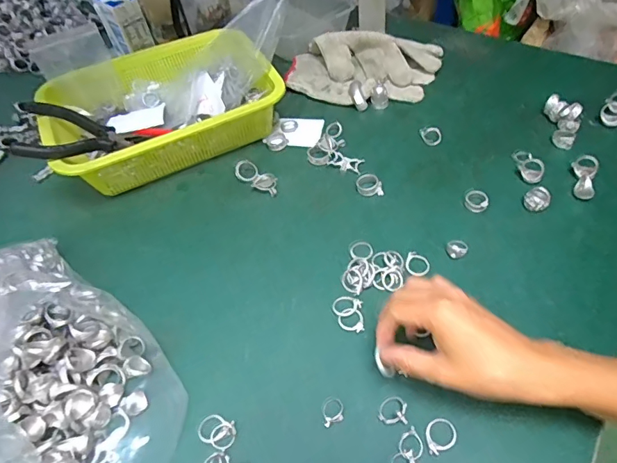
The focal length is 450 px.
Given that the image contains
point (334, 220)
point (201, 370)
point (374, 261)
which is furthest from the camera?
point (334, 220)

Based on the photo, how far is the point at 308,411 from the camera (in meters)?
0.371

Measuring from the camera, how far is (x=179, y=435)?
377mm

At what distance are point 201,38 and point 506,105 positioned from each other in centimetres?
42.3

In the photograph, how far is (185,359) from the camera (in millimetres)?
415

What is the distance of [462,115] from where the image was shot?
1.910 ft

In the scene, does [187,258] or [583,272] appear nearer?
[583,272]

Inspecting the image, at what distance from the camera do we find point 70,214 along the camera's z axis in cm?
53.4

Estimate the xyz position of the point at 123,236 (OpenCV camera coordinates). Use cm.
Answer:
(-19.7, 0.5, 50.6)

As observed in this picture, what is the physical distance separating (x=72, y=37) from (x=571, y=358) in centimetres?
82.7

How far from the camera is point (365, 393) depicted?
372 mm

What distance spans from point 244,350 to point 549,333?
0.894ft

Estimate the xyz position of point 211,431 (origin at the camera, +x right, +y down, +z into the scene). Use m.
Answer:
(-0.077, 0.160, 0.372)

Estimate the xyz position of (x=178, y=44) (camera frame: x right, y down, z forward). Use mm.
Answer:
(-176, -254, 638)

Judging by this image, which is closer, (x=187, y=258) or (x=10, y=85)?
(x=187, y=258)

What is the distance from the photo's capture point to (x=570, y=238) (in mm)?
445

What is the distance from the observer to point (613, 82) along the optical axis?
0.577 meters

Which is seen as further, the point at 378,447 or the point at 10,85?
the point at 10,85

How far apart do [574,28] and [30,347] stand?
4.879 feet

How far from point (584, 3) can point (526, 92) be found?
0.916 metres

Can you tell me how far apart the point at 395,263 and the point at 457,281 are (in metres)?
0.063

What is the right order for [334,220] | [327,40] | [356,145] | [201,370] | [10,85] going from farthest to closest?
[10,85]
[327,40]
[356,145]
[334,220]
[201,370]

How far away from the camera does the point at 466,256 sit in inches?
17.41
